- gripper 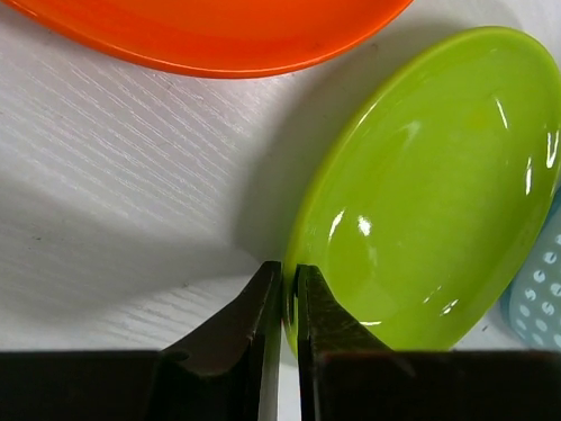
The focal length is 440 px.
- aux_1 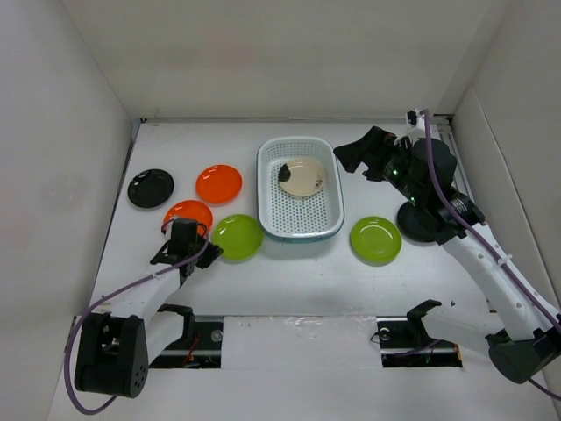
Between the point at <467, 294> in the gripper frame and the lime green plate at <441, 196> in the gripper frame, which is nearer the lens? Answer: the lime green plate at <441, 196> in the gripper frame
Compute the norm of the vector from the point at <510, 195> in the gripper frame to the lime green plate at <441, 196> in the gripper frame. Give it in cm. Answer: 4.7 cm
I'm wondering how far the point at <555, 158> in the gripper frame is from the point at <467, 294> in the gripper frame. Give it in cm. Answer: 7.5 cm
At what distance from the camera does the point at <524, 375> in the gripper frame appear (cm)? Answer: 3.1 cm
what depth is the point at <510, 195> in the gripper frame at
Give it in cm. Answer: 19.3 cm
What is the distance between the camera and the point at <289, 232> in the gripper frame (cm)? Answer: 15.0 cm
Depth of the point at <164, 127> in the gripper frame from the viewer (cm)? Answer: 11.5 cm
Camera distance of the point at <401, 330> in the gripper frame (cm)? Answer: 19.5 cm
